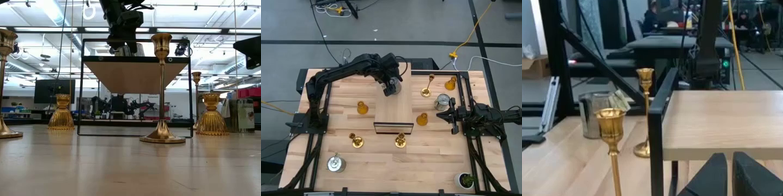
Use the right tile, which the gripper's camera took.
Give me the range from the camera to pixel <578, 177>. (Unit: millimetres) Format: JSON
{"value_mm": 489}
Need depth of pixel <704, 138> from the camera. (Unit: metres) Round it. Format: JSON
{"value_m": 0.25}
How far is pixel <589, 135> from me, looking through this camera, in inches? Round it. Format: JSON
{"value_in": 26}
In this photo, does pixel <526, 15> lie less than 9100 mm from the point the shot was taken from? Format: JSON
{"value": true}
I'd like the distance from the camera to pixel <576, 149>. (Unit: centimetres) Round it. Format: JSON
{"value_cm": 60}
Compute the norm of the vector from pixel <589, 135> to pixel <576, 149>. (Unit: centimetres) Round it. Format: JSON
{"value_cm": 6}
